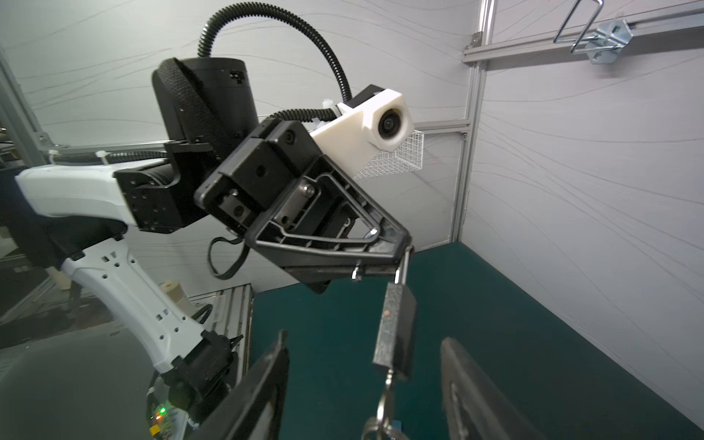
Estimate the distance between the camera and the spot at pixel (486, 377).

7.2 cm

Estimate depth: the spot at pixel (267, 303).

67.2 cm

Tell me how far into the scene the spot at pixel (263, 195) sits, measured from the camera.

14.1 cm

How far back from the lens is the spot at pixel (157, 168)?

21.9 cm

